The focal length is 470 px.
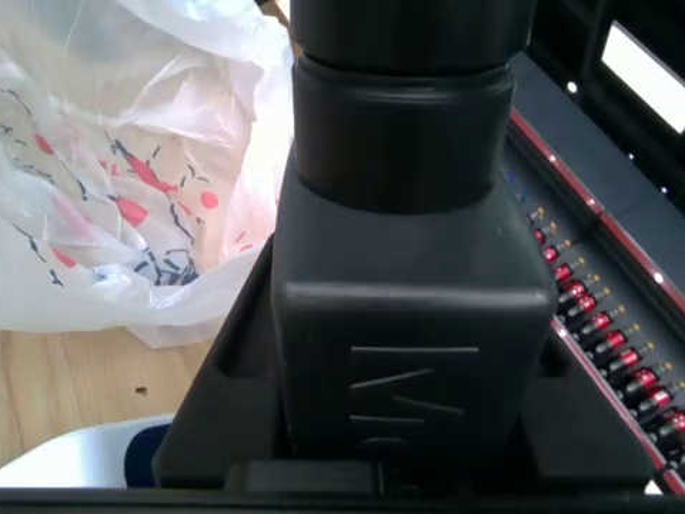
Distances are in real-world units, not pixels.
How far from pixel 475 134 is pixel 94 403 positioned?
0.193m

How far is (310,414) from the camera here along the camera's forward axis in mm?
66

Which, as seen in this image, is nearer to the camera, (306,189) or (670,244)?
(306,189)

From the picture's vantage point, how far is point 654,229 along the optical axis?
72.09 inches

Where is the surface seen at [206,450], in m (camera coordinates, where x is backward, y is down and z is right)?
(-0.066, 0.027, -0.019)

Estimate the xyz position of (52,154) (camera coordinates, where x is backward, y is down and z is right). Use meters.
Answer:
(-0.271, -0.059, -0.169)

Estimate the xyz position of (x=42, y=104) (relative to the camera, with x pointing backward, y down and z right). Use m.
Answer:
(-0.283, -0.093, -0.183)

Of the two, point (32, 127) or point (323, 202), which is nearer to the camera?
point (323, 202)

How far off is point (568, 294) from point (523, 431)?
1.943 metres

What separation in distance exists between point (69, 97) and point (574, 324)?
183.9cm

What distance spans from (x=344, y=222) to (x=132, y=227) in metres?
0.246

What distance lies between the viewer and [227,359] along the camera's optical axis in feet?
0.266

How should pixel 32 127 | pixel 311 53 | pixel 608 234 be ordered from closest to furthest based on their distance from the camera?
pixel 311 53, pixel 32 127, pixel 608 234

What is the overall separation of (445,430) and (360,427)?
1.3 cm

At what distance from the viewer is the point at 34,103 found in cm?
27.7

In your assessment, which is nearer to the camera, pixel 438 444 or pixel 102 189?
pixel 438 444

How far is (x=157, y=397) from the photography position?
226mm

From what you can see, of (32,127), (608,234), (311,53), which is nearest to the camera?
(311,53)

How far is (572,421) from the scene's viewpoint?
0.072 metres

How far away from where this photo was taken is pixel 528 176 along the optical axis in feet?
6.638

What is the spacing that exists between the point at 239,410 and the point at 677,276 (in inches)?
82.99

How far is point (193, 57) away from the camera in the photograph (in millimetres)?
356

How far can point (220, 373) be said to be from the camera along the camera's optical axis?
77mm
